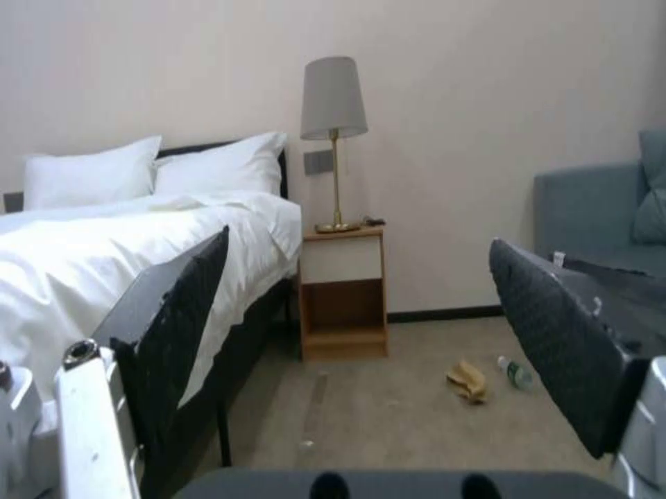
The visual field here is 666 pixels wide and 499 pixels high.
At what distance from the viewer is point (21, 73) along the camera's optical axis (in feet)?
6.522

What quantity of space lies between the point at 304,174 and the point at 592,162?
1515 mm

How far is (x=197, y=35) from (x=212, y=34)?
89 millimetres

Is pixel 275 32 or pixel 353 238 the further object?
pixel 275 32

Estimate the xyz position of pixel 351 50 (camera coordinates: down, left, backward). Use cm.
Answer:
(-80.1, -10.5, -182.4)

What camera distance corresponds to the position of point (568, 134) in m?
1.743

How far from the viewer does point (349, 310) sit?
1716mm

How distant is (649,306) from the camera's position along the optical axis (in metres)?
1.007

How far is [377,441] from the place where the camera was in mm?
1035

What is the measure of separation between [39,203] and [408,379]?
1.905 meters

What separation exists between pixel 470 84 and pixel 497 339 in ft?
3.257

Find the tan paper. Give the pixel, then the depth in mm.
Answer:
(468, 381), 1184 mm

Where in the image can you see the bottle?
(517,373)

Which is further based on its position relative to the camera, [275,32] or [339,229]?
[275,32]

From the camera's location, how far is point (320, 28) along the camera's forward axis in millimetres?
1823

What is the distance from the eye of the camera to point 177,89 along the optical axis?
6.320 ft

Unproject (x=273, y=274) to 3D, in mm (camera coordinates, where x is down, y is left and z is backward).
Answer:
(71, 215, -1251)

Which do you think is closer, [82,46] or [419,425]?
[419,425]

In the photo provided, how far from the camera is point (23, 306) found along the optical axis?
0.342 m
